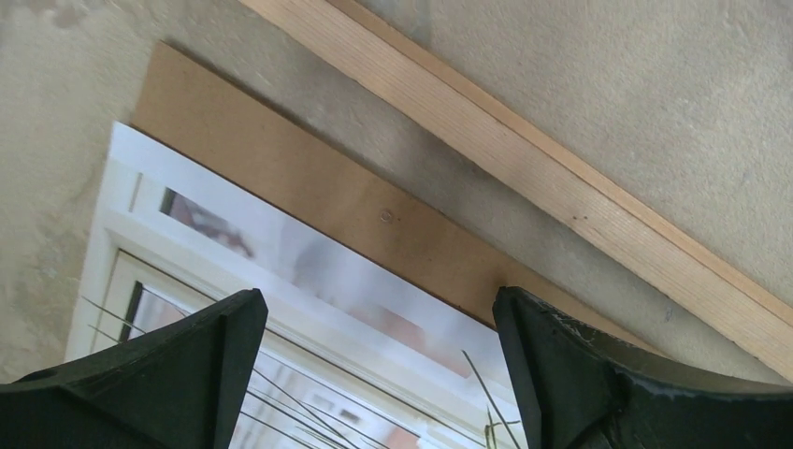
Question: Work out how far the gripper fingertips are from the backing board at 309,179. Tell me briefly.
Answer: Looks like 5.3 centimetres.

